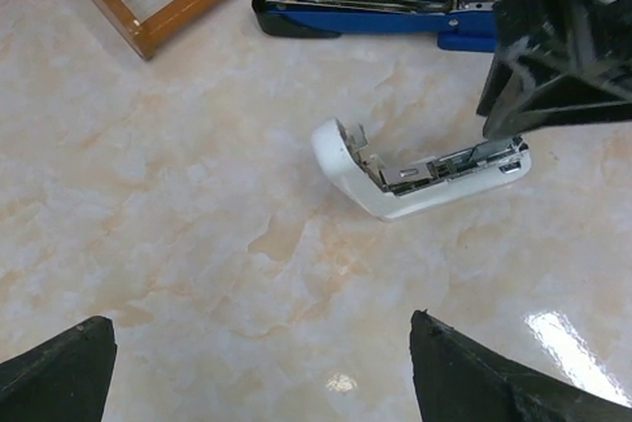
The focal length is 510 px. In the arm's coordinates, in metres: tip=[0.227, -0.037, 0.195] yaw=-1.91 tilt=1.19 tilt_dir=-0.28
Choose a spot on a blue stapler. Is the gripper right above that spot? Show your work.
Blue stapler: pixel (291, 13)
Spot straight below the gripper: (308, 379)
Error right in the picture ≈ -0.002 m
Error up in the picture ≈ 0.258 m
Picture right, in the arm's axes = (cos(yaw), sin(yaw)) = (cos(-1.91), sin(-1.91)) = (-0.333, -0.943)
Picture up, in the arm's axes = (-sin(yaw), cos(yaw)) = (0.943, -0.333)
Move = error right × picture right + error up × picture up = -0.002 × (-0.333, -0.943) + 0.258 × (0.943, -0.333) = (0.244, -0.084) m
New position = tip + move = (0.227, -0.037) + (0.244, -0.084) = (0.471, -0.121) m
Length of the move = √(0.244² + (-0.084)²) = 0.258 m
Lined up (within 0.02 m)? 0.258 ≥ 0.02, so no
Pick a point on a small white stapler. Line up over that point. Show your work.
Small white stapler: pixel (392, 192)
Spot straight below the gripper: (308, 379)
Error right in the picture ≈ 0.057 m
Error up in the picture ≈ 0.106 m
Picture right, in the arm's axes = (cos(yaw), sin(yaw)) = (cos(-1.91), sin(-1.91)) = (-0.333, -0.943)
Picture up, in the arm's axes = (-sin(yaw), cos(yaw)) = (0.943, -0.333)
Move = error right × picture right + error up × picture up = 0.057 × (-0.333, -0.943) + 0.106 × (0.943, -0.333) = (0.081, -0.089) m
New position = tip + move = (0.227, -0.037) + (0.081, -0.089) = (0.308, -0.126) m
Length of the move = √(0.081² + (-0.089)²) = 0.120 m
Lined up to begin with (within 0.02 m)? 0.120 ≥ 0.02, so no
